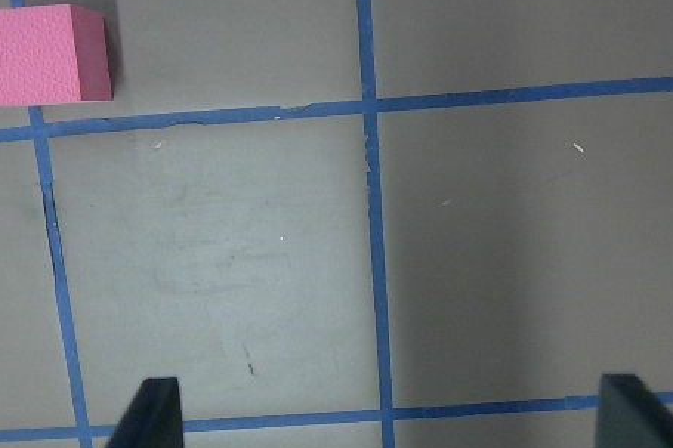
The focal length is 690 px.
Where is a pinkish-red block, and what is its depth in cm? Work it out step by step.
Location: (42, 51)
Edges: (40, 6), (47, 104)
Apparent size = √((47 - 40)² + (104 - 6)²) = 98 px
True size ≈ 6.0 cm
Depth = focal length × true size / apparent size = 690 × 6.0 / 98 = 42.2 cm
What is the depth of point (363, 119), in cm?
49.5
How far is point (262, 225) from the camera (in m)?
0.512
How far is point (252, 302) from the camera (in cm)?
52.4
